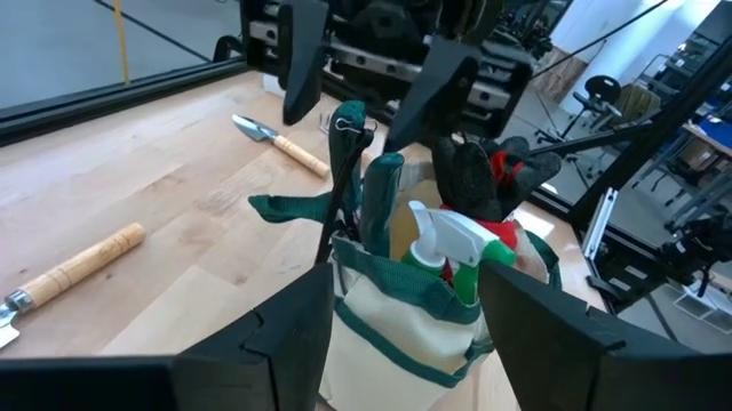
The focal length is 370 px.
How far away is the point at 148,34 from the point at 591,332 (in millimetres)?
3406

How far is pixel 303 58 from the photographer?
202 mm

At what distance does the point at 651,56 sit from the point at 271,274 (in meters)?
5.681

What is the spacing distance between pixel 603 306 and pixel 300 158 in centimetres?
51.9

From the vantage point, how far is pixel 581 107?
16.490ft

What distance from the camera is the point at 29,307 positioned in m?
0.242

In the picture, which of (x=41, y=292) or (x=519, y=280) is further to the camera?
(x=41, y=292)

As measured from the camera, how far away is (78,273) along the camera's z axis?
0.881 feet

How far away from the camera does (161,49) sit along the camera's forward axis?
2635 mm

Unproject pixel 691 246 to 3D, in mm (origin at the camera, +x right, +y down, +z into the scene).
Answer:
(676, 78, 769)

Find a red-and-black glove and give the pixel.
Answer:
(486, 182)

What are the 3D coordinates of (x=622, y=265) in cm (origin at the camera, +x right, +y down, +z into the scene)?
(55.5, 12.4, 80.3)

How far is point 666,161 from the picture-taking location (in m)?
4.793

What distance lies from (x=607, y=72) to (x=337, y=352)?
578.4 centimetres

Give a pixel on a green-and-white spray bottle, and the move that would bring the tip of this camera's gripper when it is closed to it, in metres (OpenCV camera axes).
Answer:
(450, 247), offset (0.042, 0.006, 0.130)

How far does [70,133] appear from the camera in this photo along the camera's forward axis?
1.257ft

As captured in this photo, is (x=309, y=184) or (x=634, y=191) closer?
(x=309, y=184)

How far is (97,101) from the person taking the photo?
0.417 meters

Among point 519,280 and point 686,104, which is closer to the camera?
point 519,280
